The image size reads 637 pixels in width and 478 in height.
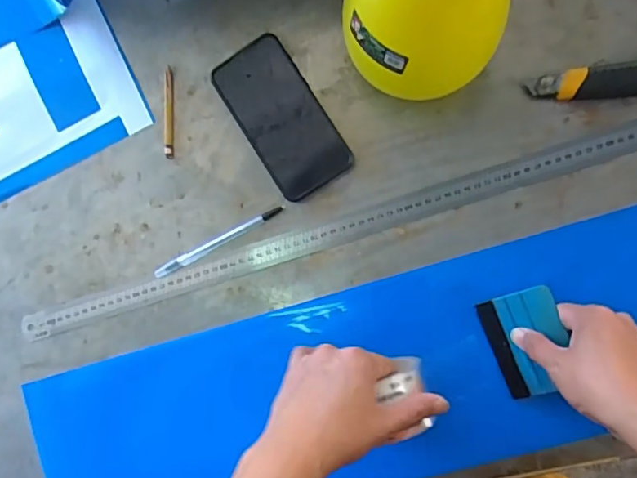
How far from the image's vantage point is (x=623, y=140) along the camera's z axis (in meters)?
0.518

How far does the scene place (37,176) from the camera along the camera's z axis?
0.586 meters

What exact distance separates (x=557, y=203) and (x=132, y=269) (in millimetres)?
435

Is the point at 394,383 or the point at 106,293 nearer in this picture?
the point at 394,383

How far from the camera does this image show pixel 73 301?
573mm

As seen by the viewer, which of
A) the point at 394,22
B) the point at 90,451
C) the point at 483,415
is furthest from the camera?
the point at 90,451

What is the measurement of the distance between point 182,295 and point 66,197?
0.168m

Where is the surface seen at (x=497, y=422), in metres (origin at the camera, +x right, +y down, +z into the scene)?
(0.174, 0.179, 0.524)

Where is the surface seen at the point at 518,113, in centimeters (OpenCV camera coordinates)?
(19.7, -12.4, 53.1)

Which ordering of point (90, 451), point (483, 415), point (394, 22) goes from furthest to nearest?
point (90, 451)
point (483, 415)
point (394, 22)

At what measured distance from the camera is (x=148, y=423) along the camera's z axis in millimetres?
620

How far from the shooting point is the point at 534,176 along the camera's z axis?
526 mm

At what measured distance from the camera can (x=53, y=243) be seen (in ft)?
1.881

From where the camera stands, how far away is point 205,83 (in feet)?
1.847

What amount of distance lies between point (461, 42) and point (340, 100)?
149 mm

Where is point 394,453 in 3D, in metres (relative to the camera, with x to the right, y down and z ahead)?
(0.076, 0.218, 0.544)

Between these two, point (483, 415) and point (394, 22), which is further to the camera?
point (483, 415)

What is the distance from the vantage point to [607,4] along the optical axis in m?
0.522

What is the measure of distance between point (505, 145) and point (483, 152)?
0.069 ft

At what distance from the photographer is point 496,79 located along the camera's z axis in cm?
53.5

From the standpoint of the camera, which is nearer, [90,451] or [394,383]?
[394,383]

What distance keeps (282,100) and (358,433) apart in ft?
1.074

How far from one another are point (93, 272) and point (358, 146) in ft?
1.024
